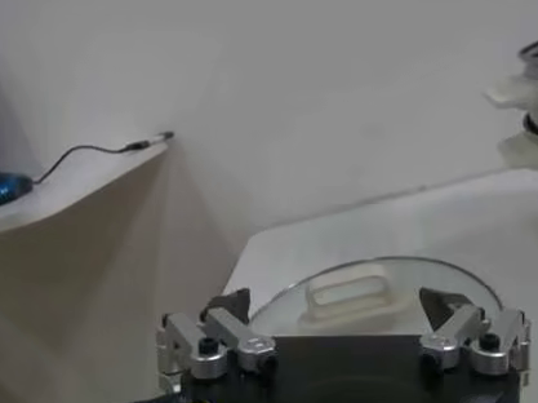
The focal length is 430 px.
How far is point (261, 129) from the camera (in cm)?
74.4
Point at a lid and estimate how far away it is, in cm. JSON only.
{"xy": [356, 299], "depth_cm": 42.6}
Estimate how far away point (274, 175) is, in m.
0.768
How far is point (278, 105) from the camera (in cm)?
72.9
